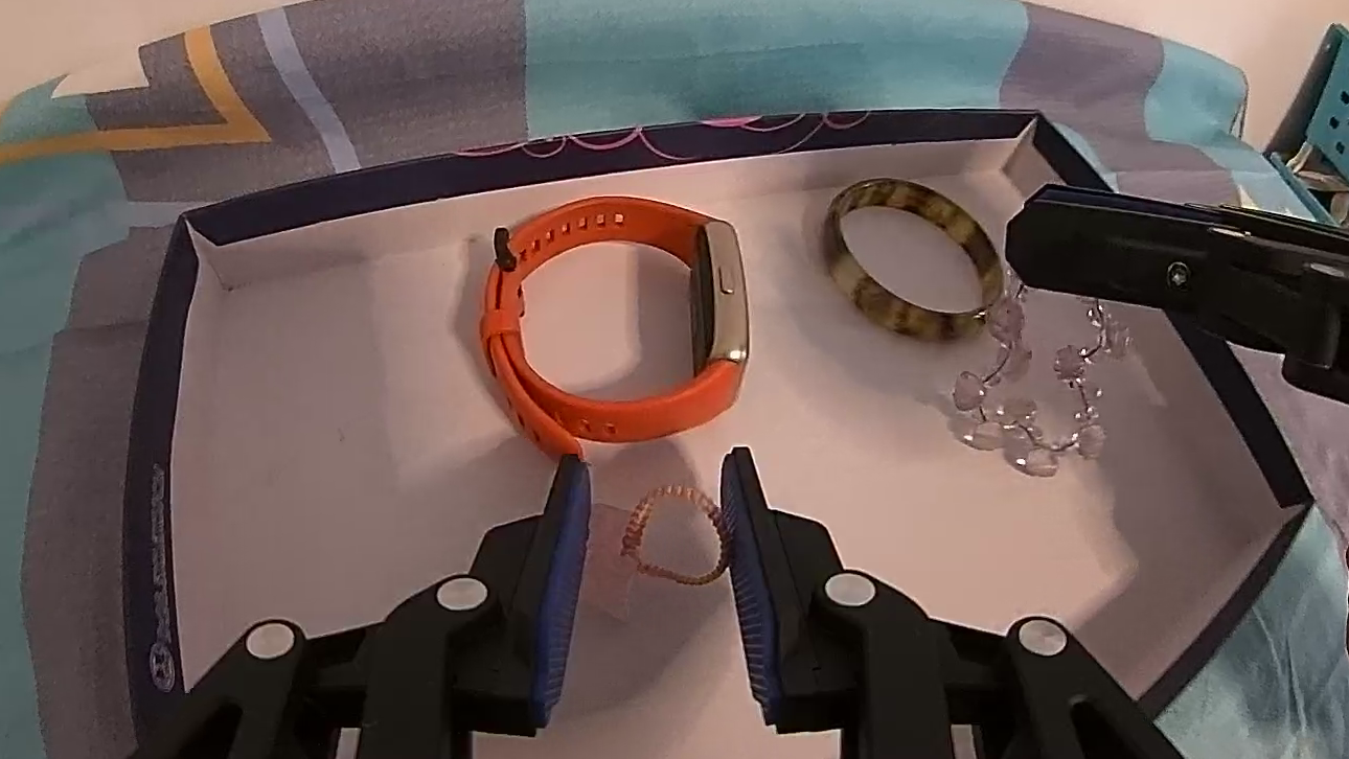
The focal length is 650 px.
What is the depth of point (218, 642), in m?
0.097
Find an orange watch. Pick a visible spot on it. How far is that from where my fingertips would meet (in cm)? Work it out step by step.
Where the fingertips would meet: at (650, 475), depth ≈ 13.1 cm
Orange watch: at (554, 419), depth ≈ 13.2 cm
Forward = object depth - fingertip depth = 13.2 - 13.1 = 0.1 cm
Right of the fingertips ≈ -2.0 cm
Down from the fingertips ≈ -1.1 cm
Distance = √(forward² + right² + down²) = √(0.1² + (-2.0)² + (-1.1)²) = 2.3 cm
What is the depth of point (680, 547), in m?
0.130
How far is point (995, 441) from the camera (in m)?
0.154
